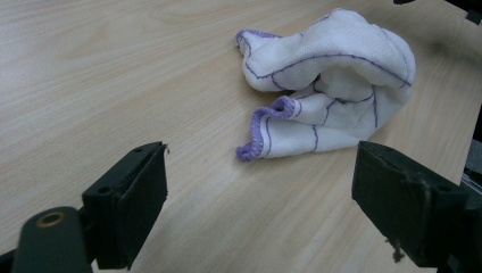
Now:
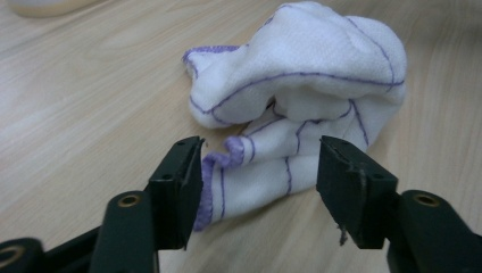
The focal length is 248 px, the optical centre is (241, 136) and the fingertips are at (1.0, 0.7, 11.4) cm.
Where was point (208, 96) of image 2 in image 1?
[264, 65]
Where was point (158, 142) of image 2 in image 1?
[213, 95]
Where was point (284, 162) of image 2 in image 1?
[312, 128]
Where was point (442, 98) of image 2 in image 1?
[431, 112]
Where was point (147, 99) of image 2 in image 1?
[203, 61]
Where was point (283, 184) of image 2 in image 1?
[312, 143]
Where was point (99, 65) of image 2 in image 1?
[162, 25]
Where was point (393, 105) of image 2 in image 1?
[399, 103]
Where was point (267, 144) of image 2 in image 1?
[310, 107]
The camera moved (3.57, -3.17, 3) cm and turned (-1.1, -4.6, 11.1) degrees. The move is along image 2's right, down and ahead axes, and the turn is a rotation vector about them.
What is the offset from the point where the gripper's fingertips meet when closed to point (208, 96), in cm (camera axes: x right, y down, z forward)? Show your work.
Match in image 1: (264, 65)
Lens distortion: small
Without the rotation = (264, 65) rotated by (1.1, 4.6, -11.1) degrees = (269, 54)
Disparity in x = 269 − 208 = 61 px
Pixels from centre = 269 − 241 = 28 px
Depth = (focal length × move right − pixels from centre × move ahead) / disparity = (248 × 3.57 − 28 × 3) / 61 = (885.36 − 84) / 61 = 801.36 / 61 = 13.1 cm
Right of the camera = (x − centre x) × depth / focal length = (208 − 241) × 13.1 / 248 = -1.7 cm
Down from the camera = (y − centre y) × depth / focal length = (96 − 136) × 13.1 / 248 = -2.1 cm
From the fingertips = (right, down, depth) − fingertips = (-1.7, -2.1, 13.1) − (1.0, 0.7, 11.4) = (-2.7, -2.8, 1.7) cm
Between the fingers? no
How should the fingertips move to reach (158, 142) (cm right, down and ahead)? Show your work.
Match in image 1: (213, 95)
Lens distortion: small
Without the rotation = (213, 95) rotated by (1.1, 4.6, -11.1) degrees = (225, 95)
Disparity in x = 225 − 158 = 67 px
Pixels from centre = 225 − 241 = -16 px
Depth = (focal length × move right − pixels from centre × move ahead) / disparity = (248 × 3.57 − (-16) × 3) / 67 = (885.36 − (-48)) / 67 = 933.36 / 67 = 13.9 cm
Right of the camera = (x − centre x) × depth / focal length = (158 − 241) × 13.9 / 248 = -4.7 cm
Down from the camera = (y − centre y) × depth / focal length = (142 − 136) × 13.9 / 248 = 0.3 cm
From the fingertips = (right, down, depth) − fingertips = (-4.7, 0.3, 13.9) − (1.0, 0.7, 11.4) = (-5.7, -0.4, 2.5) cm
Between the fingers? no
